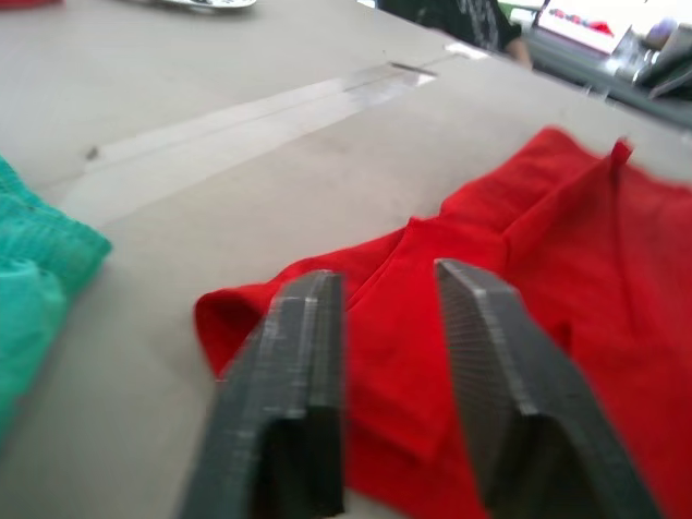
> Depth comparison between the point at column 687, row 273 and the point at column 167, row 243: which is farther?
point at column 687, row 273
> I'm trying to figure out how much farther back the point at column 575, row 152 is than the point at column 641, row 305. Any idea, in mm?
143
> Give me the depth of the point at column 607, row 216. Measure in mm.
289
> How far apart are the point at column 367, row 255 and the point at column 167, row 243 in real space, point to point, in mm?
88
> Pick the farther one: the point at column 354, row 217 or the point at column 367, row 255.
point at column 354, row 217
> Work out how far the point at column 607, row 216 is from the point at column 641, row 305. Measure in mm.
96
